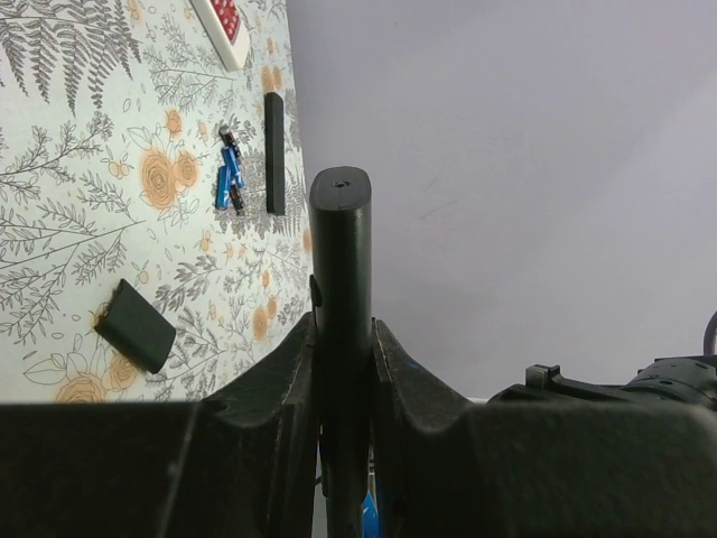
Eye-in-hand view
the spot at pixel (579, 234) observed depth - 68.3 centimeters
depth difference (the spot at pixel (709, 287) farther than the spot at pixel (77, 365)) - 41.3 centimeters
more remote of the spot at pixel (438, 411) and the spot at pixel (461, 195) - the spot at pixel (461, 195)
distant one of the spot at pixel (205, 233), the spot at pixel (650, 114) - the spot at pixel (650, 114)
